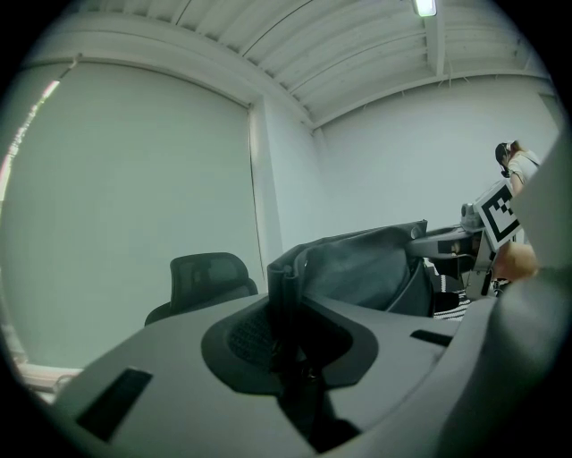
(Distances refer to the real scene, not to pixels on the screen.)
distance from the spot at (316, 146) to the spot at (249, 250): 1.82 m
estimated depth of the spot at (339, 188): 1.73 m
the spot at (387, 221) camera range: 1.38 m
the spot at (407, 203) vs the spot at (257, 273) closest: the spot at (257, 273)
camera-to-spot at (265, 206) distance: 1.03 m
